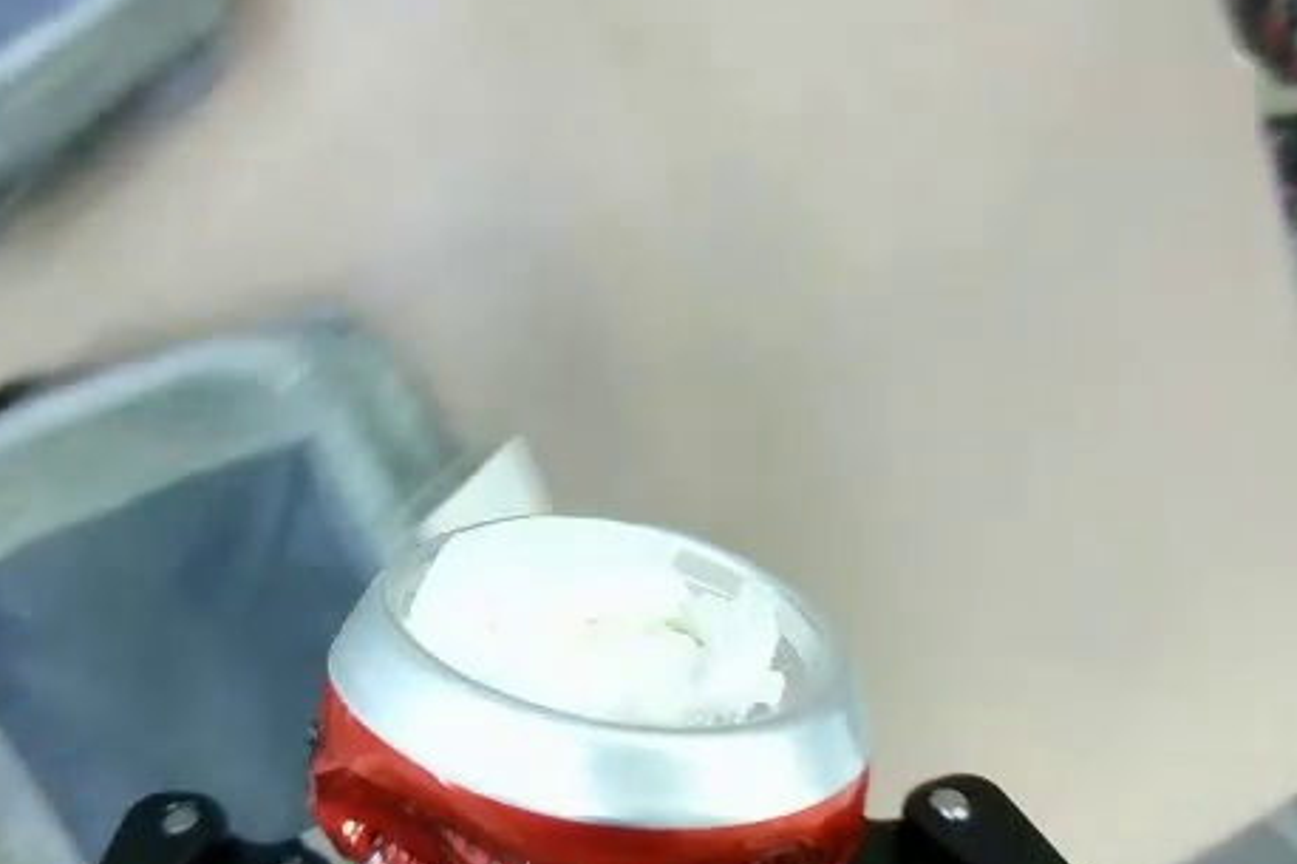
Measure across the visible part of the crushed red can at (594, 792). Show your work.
True size ≈ 5.8 cm
Edges: (312, 784), (861, 800)
Apparent size = √((861 − 312)² + (800 − 784)²) = 549 px
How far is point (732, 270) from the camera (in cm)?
31.3
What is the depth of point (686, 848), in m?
0.093
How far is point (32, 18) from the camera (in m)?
0.270
